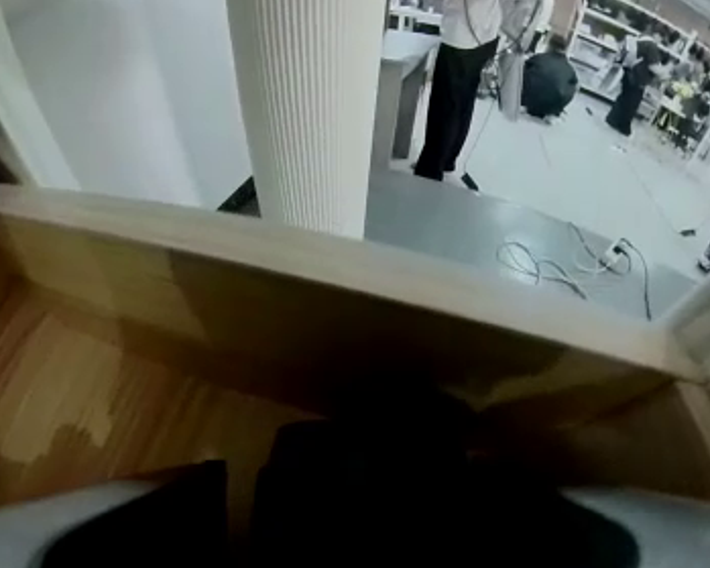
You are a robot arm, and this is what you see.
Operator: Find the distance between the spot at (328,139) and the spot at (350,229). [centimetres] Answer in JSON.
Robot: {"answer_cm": 22.0}
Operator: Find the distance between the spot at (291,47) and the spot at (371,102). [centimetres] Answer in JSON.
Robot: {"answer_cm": 18.4}
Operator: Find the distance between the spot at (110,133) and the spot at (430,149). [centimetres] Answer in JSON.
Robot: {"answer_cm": 117.0}
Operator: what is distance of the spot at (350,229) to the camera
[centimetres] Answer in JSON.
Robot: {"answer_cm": 69.8}
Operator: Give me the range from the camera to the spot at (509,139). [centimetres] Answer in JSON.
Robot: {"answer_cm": 167.7}
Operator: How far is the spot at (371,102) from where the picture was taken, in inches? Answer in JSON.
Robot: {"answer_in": 21.3}
